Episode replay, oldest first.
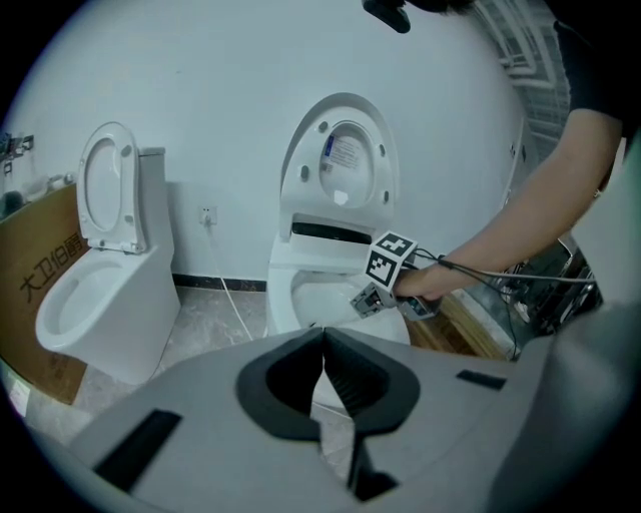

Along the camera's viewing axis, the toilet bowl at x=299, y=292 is 531 mm out.
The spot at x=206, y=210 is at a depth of 532 mm.
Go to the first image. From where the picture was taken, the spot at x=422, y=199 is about 760 mm away.
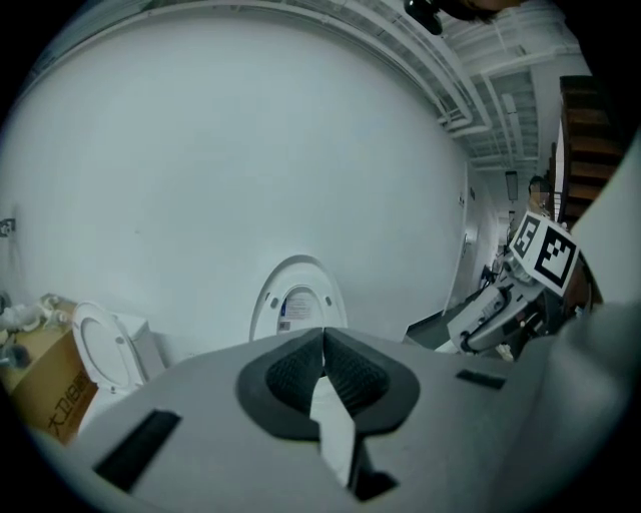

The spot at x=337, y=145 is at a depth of 651 mm.
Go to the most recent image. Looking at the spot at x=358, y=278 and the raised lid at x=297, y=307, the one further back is the spot at x=358, y=278.
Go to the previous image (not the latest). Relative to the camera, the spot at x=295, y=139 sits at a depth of 365 mm.
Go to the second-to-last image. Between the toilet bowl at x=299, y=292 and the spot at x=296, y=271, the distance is 112 mm.
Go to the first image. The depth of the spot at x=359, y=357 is 71 mm.
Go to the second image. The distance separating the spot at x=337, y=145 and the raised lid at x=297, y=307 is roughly 783 mm.
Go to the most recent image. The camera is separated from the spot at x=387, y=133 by 763 mm.
